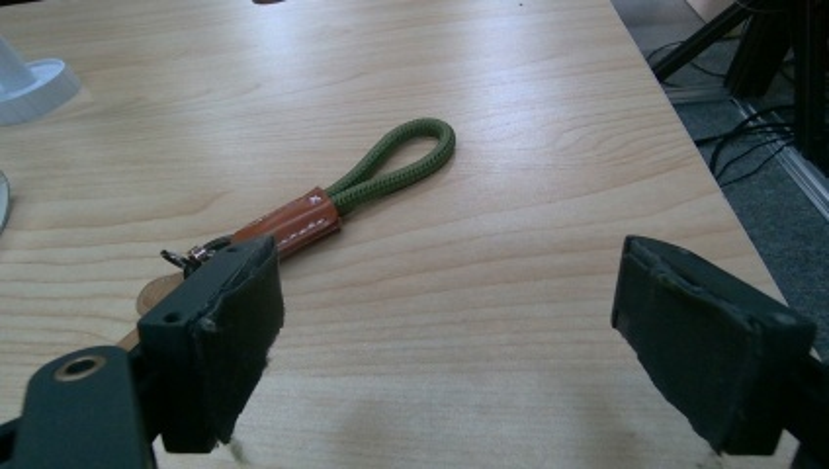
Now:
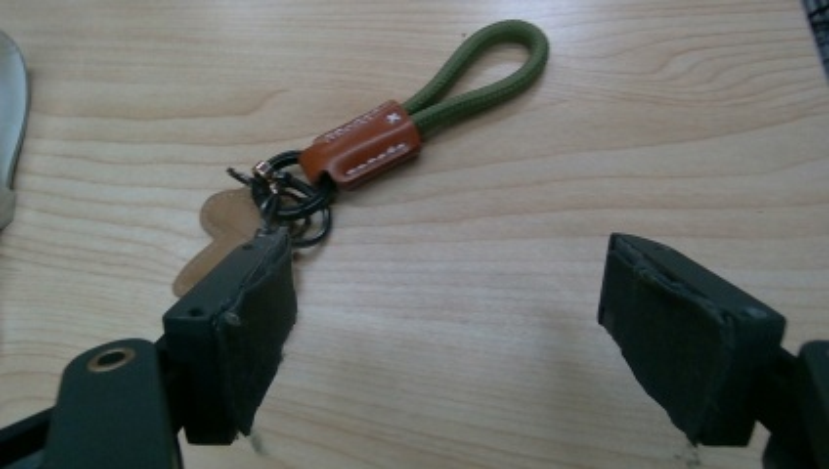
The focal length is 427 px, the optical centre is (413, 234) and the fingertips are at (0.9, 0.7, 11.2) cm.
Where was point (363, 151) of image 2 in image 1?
[286, 228]
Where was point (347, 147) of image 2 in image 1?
[271, 226]
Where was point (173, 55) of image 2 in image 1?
[139, 174]
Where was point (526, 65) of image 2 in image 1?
[436, 149]
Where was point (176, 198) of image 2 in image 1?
[119, 288]
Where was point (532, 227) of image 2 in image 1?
[443, 282]
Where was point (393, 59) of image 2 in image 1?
[326, 159]
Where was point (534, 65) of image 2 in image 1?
[442, 148]
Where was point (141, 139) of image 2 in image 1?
[98, 242]
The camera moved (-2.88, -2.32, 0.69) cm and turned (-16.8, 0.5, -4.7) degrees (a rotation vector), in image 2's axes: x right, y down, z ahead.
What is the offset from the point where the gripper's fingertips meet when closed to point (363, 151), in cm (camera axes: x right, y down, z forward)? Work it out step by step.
In image 1: (286, 228)
Lens distortion: small
Without the rotation = (286, 228) rotated by (16.8, -0.5, 4.7) degrees = (281, 87)
Parallax in x = 281 − 363 = -82 px
Pixels from centre = 281 − 413 = -132 px
Depth = (focal length × move right − pixels from centre × move ahead) / parallax = (427 × (-2.88) − (-132) × 0.69) / (-82) = (-1229.76 − (-91.08)) / (-82) = -1138.68 / (-82) = 13.9 cm
Right of the camera = (x − centre x) × depth / focal length = (363 − 413) × 13.9 / 427 = -1.6 cm
Down from the camera = (y − centre y) × depth / focal length = (151 − 234) × 13.9 / 427 = -2.7 cm
Offset = (right, down, depth) − fingertips = (-1.6, -2.7, 13.9) − (0.9, 0.7, 11.2) = (-2.5, -3.4, 2.7) cm
Would the fingertips close on that exact spot? no
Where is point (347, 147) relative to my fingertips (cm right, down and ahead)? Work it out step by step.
In image 1: (271, 226)
Lens distortion: small
Without the rotation = (271, 226) rotated by (16.8, -0.5, 4.7) degrees = (265, 83)
Parallax in x = 265 − 347 = -82 px
Pixels from centre = 265 − 413 = -148 px
Depth = (focal length × move right − pixels from centre × move ahead) / parallax = (427 × (-2.88) − (-148) × 0.69) / (-82) = (-1229.76 − (-102.12)) / (-82) = -1127.64 / (-82) = 13.8 cm
Right of the camera = (x − centre x) × depth / focal length = (347 − 413) × 13.8 / 427 = -2.1 cm
Down from the camera = (y − centre y) × depth / focal length = (147 − 234) × 13.8 / 427 = -2.8 cm
Offset = (right, down, depth) − fingertips = (-2.1, -2.8, 13.8) − (0.9, 0.7, 11.2) = (-3.0, -3.5, 2.6) cm
Would the fingertips close on that exact spot? no
